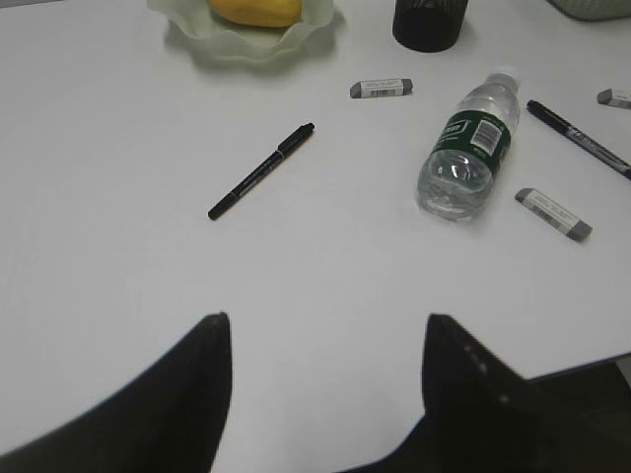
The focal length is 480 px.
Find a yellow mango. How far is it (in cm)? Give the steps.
Position in the image: (274, 14)
Opposite edges: (218, 13), (300, 13)
Span in pixels = 300 - 218 = 82 px
True span ≈ 9.4 cm
Distance = focal length · true span / span in pixels = 480 · 9.4 / 82 = 55.0 cm
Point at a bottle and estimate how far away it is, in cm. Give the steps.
Position in the image: (456, 177)
Opposite edges: (446, 127), (504, 156)
Span in pixels = √((504 - 446)² + (156 - 127)²) = 65 px
True span ≈ 5.4 cm
Distance = focal length · true span / span in pixels = 480 · 5.4 / 65 = 39.9 cm
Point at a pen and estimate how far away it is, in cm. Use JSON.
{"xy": [297, 138], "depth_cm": 46.7}
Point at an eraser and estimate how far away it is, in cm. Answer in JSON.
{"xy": [542, 206], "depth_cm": 42.3}
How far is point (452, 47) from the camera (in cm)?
56.4
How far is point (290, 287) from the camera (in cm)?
38.5
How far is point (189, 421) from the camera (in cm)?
8.9
